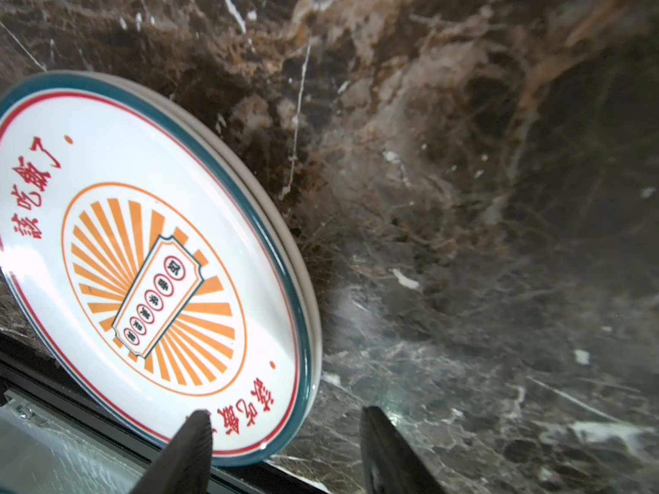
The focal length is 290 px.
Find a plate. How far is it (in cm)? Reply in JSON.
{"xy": [149, 270], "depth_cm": 13.7}
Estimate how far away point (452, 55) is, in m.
0.076
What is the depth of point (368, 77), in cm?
8.5
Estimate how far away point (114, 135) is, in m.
0.103
